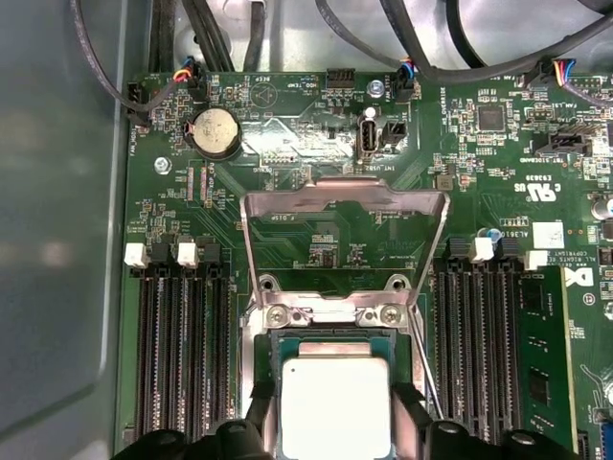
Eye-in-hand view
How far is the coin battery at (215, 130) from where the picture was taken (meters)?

0.162 meters

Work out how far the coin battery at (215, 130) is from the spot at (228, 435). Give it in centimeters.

11.8 centimeters

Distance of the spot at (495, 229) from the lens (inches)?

6.1 inches

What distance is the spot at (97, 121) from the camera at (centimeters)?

14.9 centimeters

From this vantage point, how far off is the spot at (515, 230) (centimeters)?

16.4 centimeters

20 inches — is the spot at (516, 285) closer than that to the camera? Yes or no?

yes

